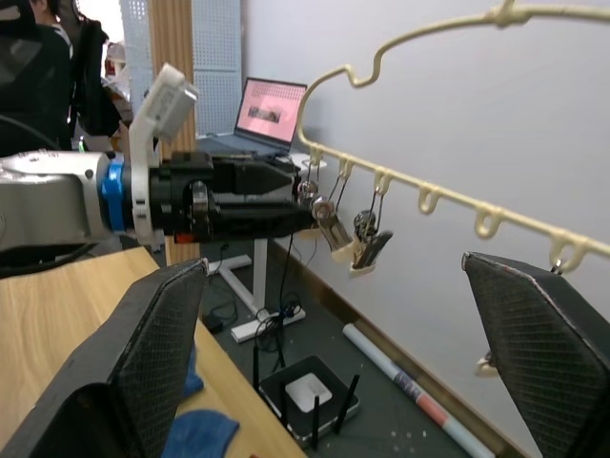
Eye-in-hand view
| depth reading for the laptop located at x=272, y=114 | 1.406 meters |
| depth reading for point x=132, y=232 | 0.242 meters |
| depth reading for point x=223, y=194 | 0.249 meters |
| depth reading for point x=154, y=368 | 0.070 meters |
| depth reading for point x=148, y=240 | 0.242 meters |
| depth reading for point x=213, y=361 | 0.401 meters |
